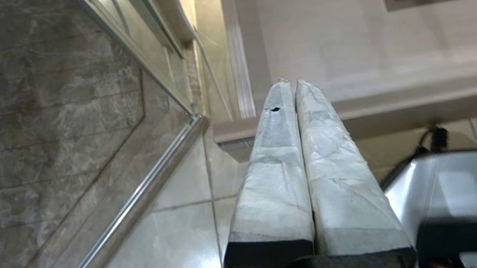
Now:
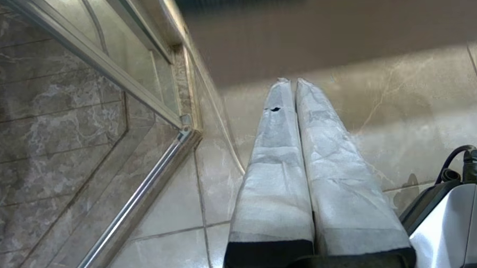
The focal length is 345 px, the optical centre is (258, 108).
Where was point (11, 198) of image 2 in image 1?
[44, 175]
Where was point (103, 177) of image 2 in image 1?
[124, 157]
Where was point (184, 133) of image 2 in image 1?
[194, 119]
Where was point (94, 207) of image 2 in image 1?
[116, 183]
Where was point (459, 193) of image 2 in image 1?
[424, 161]
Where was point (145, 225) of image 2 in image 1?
[161, 198]
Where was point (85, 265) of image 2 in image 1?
[110, 231]
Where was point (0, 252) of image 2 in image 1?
[36, 221]
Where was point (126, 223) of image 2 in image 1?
[145, 195]
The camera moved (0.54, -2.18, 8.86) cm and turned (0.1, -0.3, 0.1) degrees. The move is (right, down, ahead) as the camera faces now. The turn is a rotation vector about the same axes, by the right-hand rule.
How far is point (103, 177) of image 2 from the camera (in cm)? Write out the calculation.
Same point in image 1: (124, 157)
Lens distortion: small
Corrected for the turn = (124, 157) rotated by (-0.1, 0.3, -0.1) degrees = (126, 158)
Disparity in x = 126 − 103 = 23 px
Pixels from centre = 126 − 258 = -132 px
Depth = (focal length × move right − pixels from centre × move ahead) / disparity = (345 × 0.54 − (-132) × 8.86) / 23 = (186.3 − (-1169.52)) / 23 = 1355.82 / 23 = 58.9 cm
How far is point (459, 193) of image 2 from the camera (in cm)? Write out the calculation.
Same point in image 1: (424, 161)
Lens distortion: small
Corrected for the turn = (424, 161) rotated by (-0.1, 0.3, -0.1) degrees = (426, 161)
Disparity in x = 426 − 459 = -33 px
Pixels from centre = 426 − 258 = 168 px
Depth = (focal length × move right − pixels from centre × move ahead) / disparity = (345 × 0.54 − 168 × 8.86) / (-33) = (186.3 − 1488.48) / (-33) = -1302.18 / (-33) = 39.5 cm
